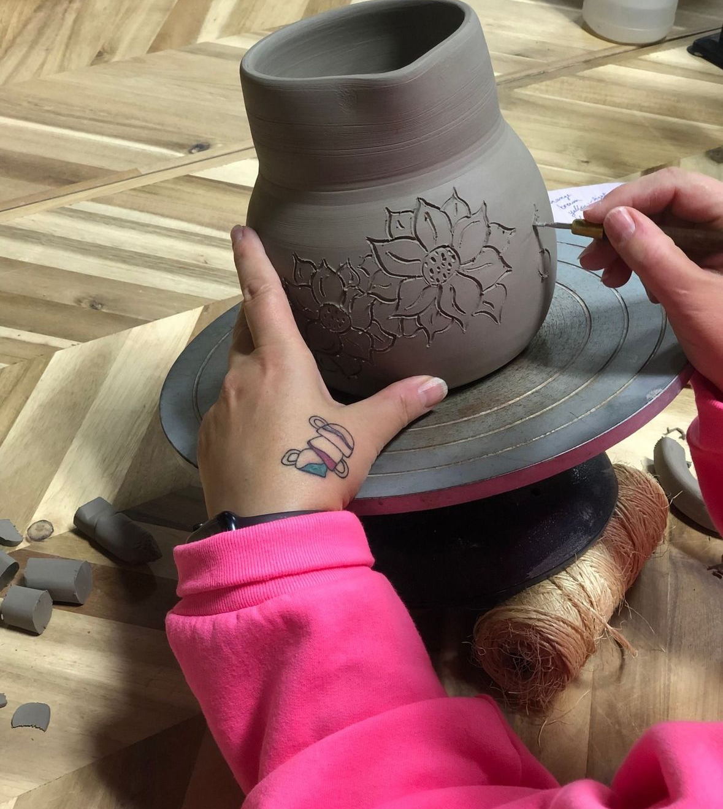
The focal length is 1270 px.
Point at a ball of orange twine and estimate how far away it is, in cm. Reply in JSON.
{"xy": [571, 603], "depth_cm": 67.6}
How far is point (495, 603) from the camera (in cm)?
69.1
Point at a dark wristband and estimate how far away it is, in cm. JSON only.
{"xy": [238, 522], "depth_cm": 56.1}
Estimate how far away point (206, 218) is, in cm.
101.3
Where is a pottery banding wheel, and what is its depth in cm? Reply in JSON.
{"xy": [504, 407], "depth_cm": 61.4}
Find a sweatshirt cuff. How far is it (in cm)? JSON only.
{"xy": [267, 562], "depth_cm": 54.5}
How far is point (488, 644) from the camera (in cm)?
67.6
